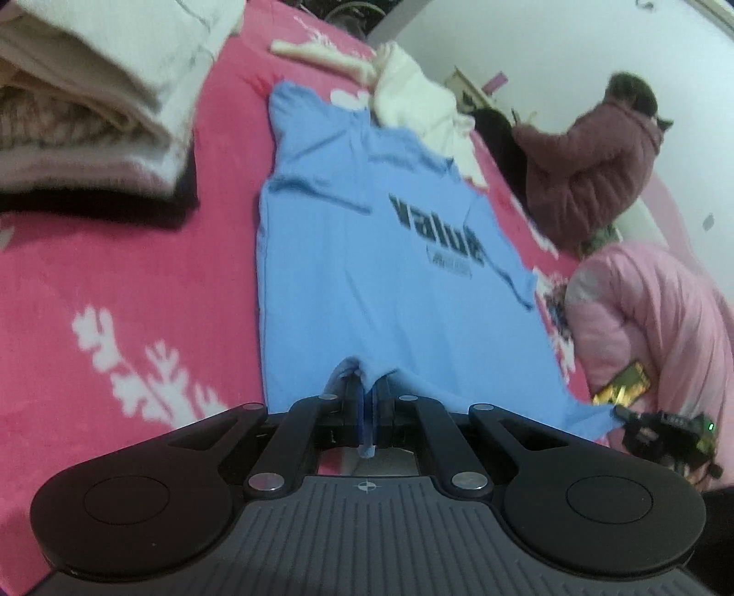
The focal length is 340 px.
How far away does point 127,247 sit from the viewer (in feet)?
0.526

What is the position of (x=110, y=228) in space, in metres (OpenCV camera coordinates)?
(-0.152, -0.043, 0.156)

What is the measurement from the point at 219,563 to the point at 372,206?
1.085 feet

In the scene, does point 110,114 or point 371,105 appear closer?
point 110,114

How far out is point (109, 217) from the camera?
158 mm

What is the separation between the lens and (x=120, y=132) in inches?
4.81

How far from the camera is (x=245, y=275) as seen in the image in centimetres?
21.0

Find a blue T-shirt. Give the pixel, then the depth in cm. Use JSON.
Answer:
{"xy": [367, 284], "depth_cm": 28.0}

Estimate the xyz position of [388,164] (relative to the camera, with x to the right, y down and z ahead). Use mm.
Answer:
(25, -172, 407)

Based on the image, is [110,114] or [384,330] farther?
[384,330]

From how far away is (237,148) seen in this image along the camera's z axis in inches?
10.28

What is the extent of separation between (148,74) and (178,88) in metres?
0.025

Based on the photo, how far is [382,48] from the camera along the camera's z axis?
1.739 feet

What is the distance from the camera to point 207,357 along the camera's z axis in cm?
16.9

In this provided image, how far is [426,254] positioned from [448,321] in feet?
0.254

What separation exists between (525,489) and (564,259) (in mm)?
1068

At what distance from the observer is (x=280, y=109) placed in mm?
307

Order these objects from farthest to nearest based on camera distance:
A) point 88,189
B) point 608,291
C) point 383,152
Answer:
1. point 608,291
2. point 383,152
3. point 88,189
